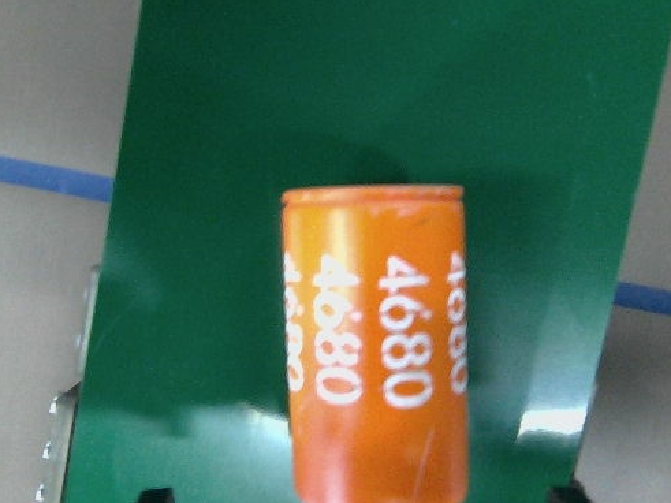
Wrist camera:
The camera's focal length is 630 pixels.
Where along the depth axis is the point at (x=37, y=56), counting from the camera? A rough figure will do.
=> Approx. 10 inches
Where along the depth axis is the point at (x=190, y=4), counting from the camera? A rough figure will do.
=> Approx. 7 inches
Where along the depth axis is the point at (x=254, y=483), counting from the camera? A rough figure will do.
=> Approx. 7 inches
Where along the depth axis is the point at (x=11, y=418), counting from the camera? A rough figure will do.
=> Approx. 10 inches
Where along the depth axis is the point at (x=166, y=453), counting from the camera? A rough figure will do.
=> Approx. 7 inches
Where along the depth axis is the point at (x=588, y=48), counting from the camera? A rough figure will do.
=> Approx. 7 inches
